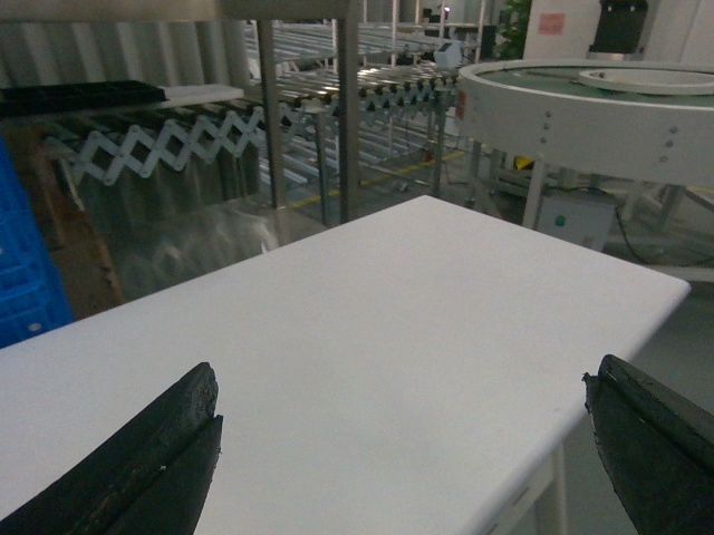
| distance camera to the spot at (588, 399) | 12 centimeters. |
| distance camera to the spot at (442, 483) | 36 centimeters. |
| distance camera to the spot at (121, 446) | 8 centimeters. |
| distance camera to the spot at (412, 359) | 50 centimeters. |
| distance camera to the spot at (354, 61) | 109 centimeters. |
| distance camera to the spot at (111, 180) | 136 centimeters. |
